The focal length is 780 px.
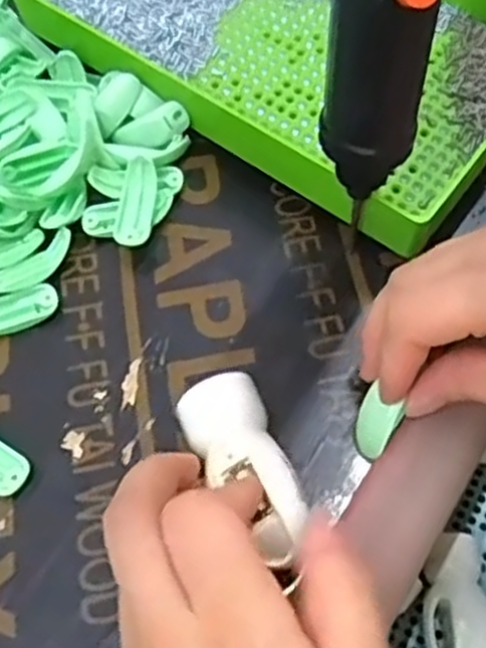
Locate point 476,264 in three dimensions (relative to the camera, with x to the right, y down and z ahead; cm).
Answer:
(7.5, -1.9, 24.5)

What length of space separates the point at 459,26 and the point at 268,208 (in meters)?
0.14

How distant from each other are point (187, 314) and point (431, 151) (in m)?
0.14

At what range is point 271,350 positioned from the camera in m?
0.32

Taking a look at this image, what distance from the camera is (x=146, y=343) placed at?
32.8 cm

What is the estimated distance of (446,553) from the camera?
40.7 centimetres

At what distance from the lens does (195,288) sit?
0.34 m

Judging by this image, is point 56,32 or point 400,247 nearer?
point 400,247

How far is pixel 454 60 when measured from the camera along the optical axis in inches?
14.53

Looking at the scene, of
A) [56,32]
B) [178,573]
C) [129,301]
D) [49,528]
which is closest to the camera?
[178,573]

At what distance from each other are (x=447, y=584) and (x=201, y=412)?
19.3 cm

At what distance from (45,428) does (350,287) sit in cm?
13.7

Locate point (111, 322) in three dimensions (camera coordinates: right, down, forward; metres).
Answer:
(-0.055, -0.001, 0.332)

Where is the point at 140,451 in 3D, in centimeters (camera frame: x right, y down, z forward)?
(-3.9, 4.8, 30.8)

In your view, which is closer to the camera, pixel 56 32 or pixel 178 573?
pixel 178 573

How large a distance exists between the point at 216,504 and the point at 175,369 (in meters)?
0.10

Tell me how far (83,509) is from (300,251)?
0.448 ft

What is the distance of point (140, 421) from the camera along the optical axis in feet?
1.03

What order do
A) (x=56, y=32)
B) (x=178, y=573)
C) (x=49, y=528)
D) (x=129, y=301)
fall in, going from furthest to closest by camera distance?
1. (x=56, y=32)
2. (x=129, y=301)
3. (x=49, y=528)
4. (x=178, y=573)

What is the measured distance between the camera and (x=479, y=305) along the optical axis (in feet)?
0.80

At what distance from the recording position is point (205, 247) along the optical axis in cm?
34.6

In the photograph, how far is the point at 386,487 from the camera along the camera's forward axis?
281 millimetres

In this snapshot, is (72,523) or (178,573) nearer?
(178,573)
